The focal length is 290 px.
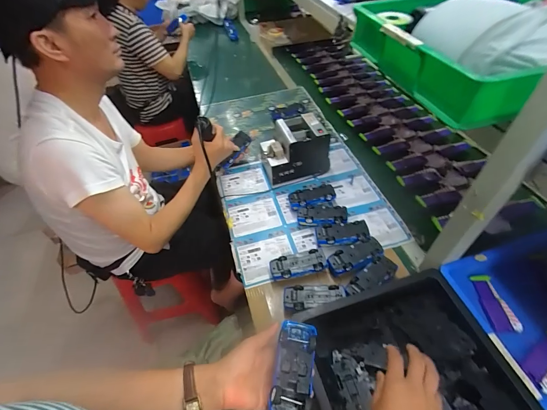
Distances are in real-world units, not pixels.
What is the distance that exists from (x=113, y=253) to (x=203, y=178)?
34.5 cm

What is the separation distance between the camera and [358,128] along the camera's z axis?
1057 millimetres

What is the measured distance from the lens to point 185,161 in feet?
3.279

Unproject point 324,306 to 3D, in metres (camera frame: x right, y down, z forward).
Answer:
(0.096, 0.193, 0.553)

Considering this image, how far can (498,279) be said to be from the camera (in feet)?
2.189

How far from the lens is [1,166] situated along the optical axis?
146.2 centimetres

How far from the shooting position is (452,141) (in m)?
1.006

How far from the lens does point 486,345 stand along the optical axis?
0.515 m

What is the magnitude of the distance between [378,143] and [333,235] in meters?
0.446

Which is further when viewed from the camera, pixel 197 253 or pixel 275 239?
pixel 197 253

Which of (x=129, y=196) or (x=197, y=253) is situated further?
(x=197, y=253)

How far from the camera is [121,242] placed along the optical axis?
795 millimetres

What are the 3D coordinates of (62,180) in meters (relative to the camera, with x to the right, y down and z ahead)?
(-0.436, -0.051, 0.600)

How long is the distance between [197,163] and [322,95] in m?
0.714

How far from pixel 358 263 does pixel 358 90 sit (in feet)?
2.801

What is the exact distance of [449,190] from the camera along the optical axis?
0.836 m

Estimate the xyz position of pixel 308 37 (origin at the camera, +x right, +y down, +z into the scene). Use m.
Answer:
(0.196, -0.929, 1.611)

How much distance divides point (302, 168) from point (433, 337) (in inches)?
21.16

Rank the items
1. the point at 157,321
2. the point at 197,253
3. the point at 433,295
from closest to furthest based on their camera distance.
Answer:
the point at 433,295
the point at 197,253
the point at 157,321

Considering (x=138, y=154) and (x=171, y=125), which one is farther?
(x=171, y=125)

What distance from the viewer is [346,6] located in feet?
3.122

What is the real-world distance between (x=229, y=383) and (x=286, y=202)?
1.773 ft

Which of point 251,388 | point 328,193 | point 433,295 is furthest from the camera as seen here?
point 328,193
